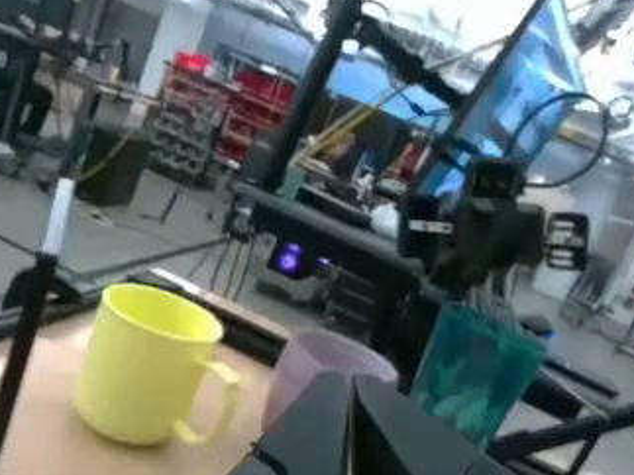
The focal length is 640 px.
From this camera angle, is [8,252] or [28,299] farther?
[8,252]

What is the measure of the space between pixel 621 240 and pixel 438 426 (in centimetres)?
517.0

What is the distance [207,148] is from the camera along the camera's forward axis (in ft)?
16.747

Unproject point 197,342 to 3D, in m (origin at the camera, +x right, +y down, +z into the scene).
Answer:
(-0.078, 0.068, 0.404)

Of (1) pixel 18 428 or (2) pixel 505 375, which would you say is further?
(2) pixel 505 375

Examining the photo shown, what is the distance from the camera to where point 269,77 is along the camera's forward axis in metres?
5.022

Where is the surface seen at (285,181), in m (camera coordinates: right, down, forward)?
(-0.065, -0.110, 1.288)

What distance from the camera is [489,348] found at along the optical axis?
19.61 inches

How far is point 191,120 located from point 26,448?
489.7 centimetres

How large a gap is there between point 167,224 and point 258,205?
3.278 meters

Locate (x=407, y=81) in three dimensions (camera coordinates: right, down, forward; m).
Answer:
(0.179, -0.310, 1.310)

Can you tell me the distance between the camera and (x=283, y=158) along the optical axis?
1.253 meters

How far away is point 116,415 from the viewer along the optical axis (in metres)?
0.402

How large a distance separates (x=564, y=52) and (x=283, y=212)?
1.792ft

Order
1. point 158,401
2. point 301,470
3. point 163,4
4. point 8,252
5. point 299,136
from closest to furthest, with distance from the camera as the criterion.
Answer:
point 301,470 < point 158,401 < point 299,136 < point 8,252 < point 163,4

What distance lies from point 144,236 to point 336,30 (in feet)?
9.642

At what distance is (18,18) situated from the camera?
412.9cm

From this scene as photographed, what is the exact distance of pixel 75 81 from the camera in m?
4.468

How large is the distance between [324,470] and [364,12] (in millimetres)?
1214

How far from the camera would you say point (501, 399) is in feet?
1.653

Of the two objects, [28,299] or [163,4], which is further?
[163,4]

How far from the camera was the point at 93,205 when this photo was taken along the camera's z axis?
13.831 ft

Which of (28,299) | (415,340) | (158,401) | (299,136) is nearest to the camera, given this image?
(28,299)
